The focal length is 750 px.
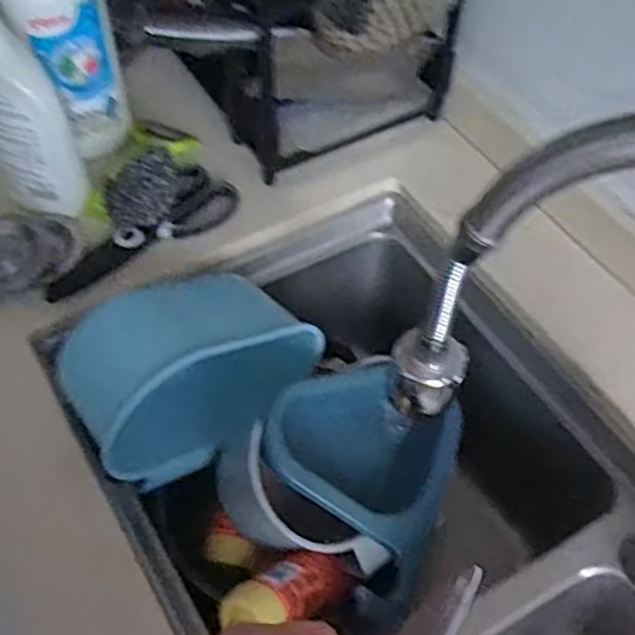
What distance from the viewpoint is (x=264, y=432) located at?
0.599 meters

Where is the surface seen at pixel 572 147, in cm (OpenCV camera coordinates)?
(10.9, -7.1, 33.5)

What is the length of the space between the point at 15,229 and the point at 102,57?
0.179 metres

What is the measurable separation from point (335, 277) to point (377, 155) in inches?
5.06

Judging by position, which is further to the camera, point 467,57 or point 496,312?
point 467,57

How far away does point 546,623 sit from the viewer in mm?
634

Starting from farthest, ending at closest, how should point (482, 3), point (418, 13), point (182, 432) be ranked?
point (482, 3), point (418, 13), point (182, 432)

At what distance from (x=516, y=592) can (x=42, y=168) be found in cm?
52.7

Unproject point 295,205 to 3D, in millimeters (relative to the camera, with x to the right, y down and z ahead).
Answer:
(-23, -105, 748)

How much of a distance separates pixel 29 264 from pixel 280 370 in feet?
0.775

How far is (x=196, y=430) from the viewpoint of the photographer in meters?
0.632

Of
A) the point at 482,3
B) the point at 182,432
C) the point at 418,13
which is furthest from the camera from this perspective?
the point at 482,3

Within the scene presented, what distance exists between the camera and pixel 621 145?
0.331 meters

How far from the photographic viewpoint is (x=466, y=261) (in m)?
0.405

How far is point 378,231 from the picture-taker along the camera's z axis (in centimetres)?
76.4

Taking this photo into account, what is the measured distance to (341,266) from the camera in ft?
2.469

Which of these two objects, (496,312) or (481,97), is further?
(481,97)

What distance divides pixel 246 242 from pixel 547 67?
338 mm

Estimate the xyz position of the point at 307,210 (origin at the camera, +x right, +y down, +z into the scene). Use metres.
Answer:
(-0.011, -0.101, 0.750)

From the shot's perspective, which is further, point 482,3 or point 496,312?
point 482,3

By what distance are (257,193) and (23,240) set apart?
21.9 centimetres

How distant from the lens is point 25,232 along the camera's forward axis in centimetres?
66.4

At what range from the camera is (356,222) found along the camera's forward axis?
0.759 m
